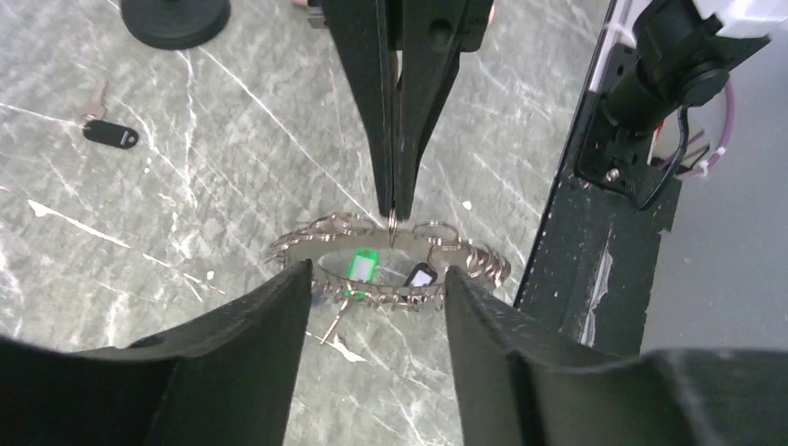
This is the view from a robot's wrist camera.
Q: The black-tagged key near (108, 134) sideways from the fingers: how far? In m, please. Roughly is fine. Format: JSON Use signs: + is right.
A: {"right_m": -0.27}
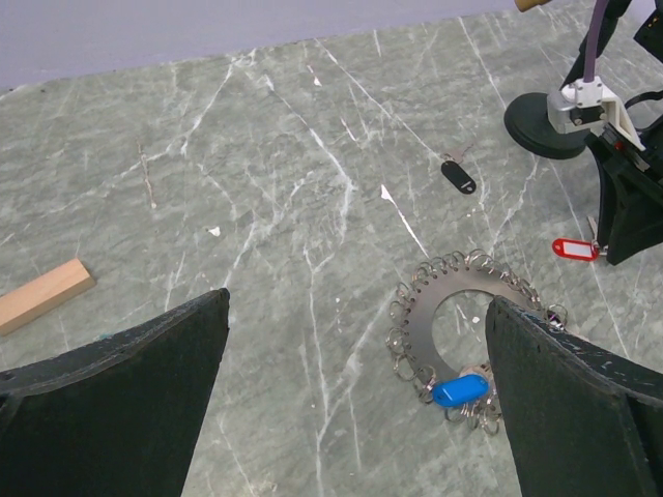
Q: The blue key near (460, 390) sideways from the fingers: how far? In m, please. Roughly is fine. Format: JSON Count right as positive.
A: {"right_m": 0.07}
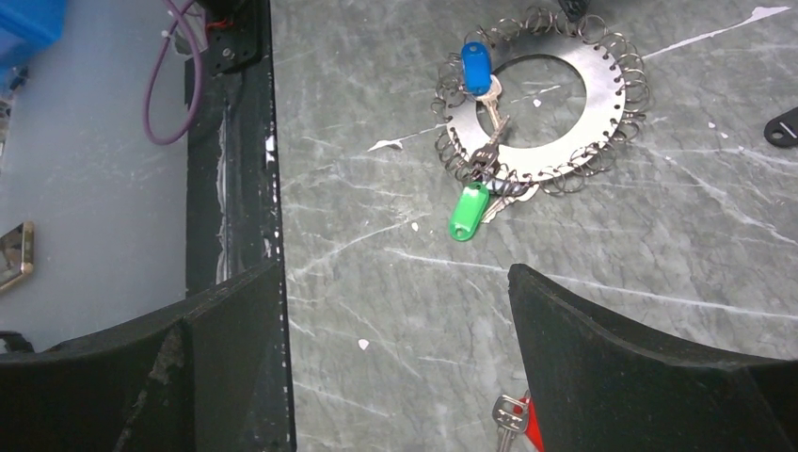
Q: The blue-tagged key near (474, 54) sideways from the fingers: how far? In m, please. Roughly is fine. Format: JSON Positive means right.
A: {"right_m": 0.06}
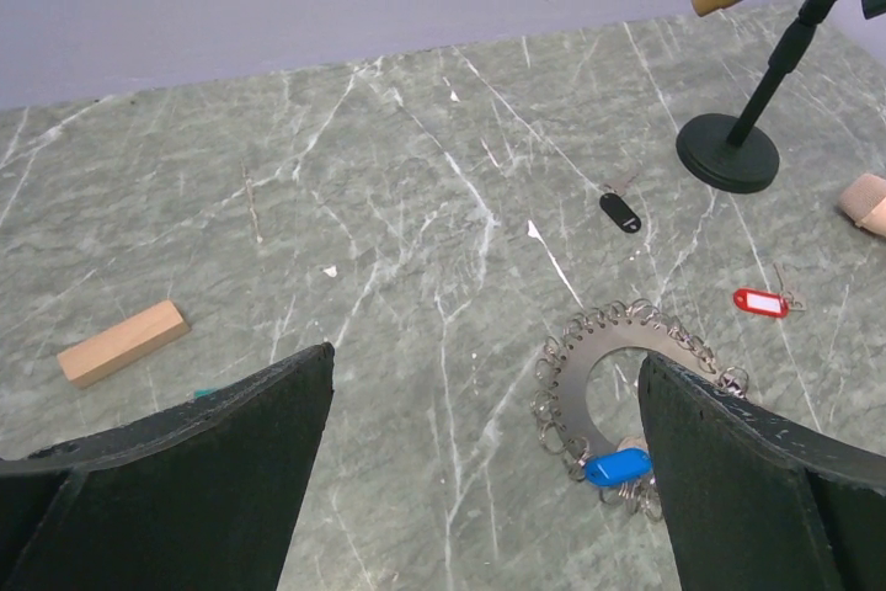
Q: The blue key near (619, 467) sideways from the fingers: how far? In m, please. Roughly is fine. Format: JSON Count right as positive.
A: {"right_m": 0.08}
